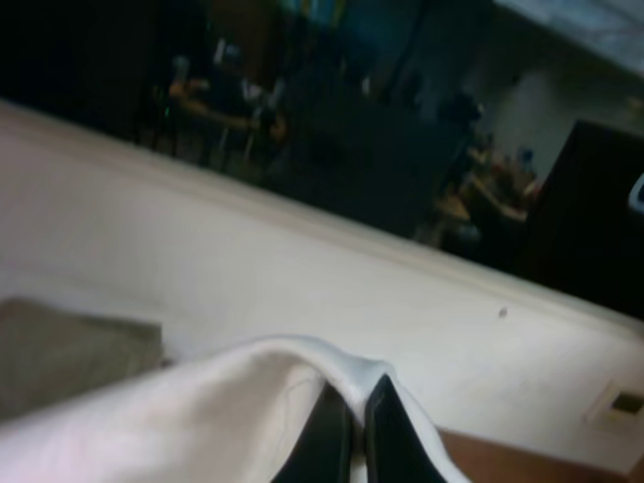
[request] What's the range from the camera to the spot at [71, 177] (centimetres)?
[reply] Approximately 74.0 cm.
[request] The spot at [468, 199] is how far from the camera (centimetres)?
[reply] Approximately 73.9 cm.
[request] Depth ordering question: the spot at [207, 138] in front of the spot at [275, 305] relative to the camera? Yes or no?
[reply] Yes.
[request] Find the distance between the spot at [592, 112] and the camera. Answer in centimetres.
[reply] Approximately 66.1 cm.
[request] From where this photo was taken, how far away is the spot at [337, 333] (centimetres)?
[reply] Approximately 86.6 cm.
